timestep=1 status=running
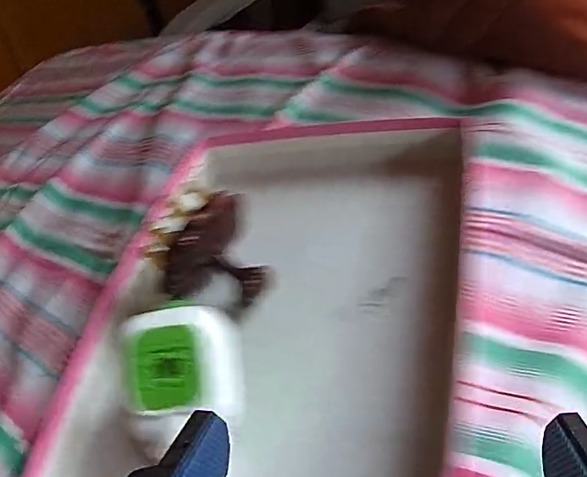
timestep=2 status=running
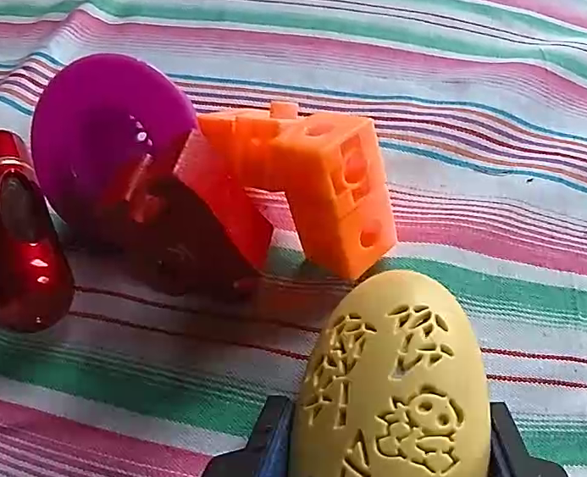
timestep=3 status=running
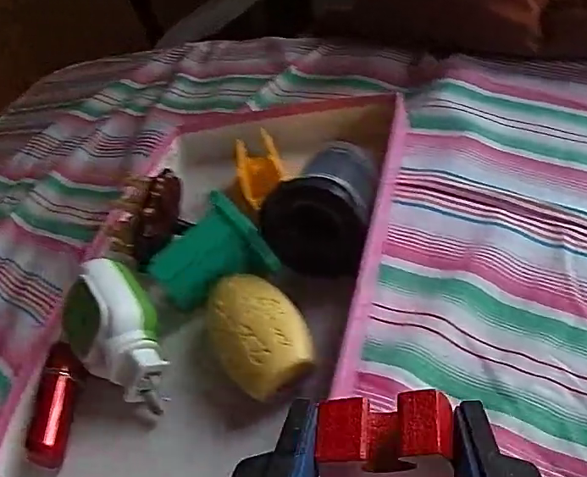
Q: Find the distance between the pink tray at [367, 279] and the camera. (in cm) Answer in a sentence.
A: The distance between the lens and the pink tray at [367, 279] is 23.4 cm.
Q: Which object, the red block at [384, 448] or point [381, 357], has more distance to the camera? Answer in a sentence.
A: Comparing point [381, 357] and the red block at [384, 448], the more distant object is point [381, 357].
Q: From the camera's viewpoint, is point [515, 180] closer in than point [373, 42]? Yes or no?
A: Yes
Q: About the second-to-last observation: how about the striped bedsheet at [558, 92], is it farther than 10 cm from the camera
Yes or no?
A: Yes
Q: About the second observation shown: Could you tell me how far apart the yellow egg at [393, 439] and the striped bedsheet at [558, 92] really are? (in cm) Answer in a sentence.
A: The vector from the yellow egg at [393, 439] to the striped bedsheet at [558, 92] has a length of 18.0 cm.
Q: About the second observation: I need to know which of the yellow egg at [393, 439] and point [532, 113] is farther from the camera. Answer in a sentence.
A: Looking at the yellow egg at [393, 439] and point [532, 113], the one further back is point [532, 113].
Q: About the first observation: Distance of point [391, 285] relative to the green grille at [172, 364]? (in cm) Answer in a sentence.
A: The distance separating the green grille at [172, 364] and point [391, 285] is roughly 11.3 cm.
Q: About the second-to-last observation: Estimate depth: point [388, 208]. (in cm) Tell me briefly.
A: Looking through the camera, point [388, 208] is about 13.7 cm away.
